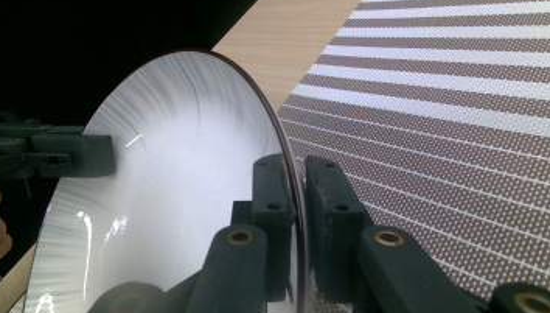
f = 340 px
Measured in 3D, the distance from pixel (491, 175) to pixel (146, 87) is 0.18 m.
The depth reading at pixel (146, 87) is 0.18 m.
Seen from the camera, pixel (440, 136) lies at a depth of 0.18 m.
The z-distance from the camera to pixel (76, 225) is 0.19 m.
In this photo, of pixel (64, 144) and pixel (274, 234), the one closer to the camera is pixel (274, 234).
